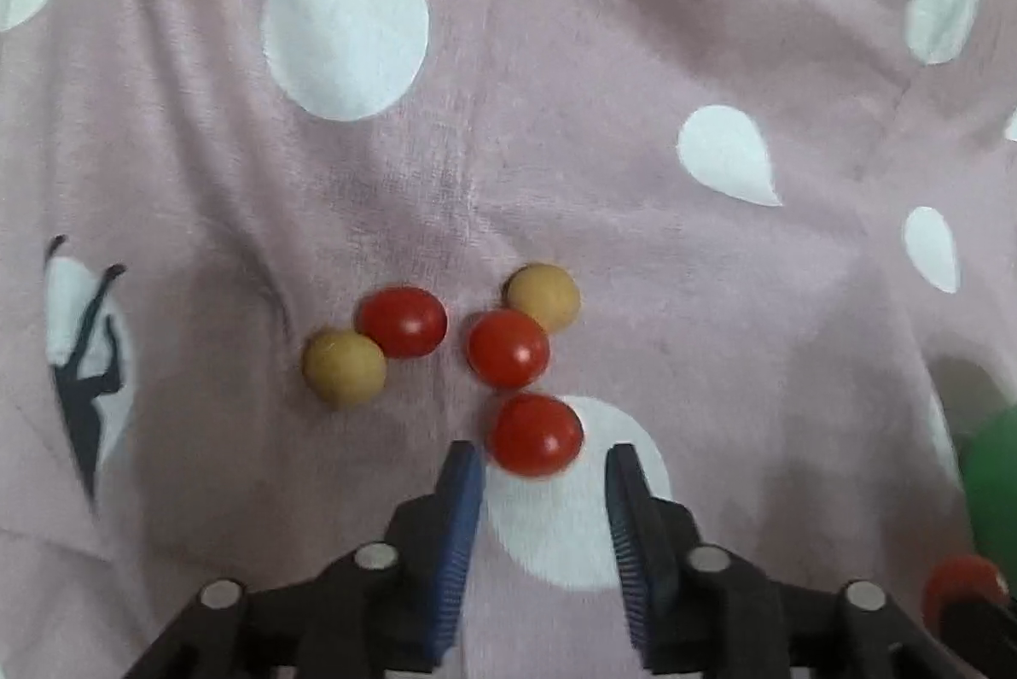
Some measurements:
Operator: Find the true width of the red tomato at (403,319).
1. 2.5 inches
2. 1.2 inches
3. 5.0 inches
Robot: 2.
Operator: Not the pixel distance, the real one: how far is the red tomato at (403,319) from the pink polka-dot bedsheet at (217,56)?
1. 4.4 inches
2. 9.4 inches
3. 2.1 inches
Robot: 1.
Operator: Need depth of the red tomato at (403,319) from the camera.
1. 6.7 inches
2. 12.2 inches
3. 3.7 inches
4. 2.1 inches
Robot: 1.
